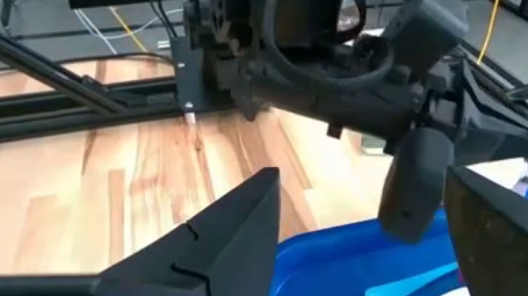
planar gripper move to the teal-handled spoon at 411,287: 6.0 centimetres right and 21.6 centimetres down
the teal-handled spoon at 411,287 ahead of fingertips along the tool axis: 20.0 centimetres
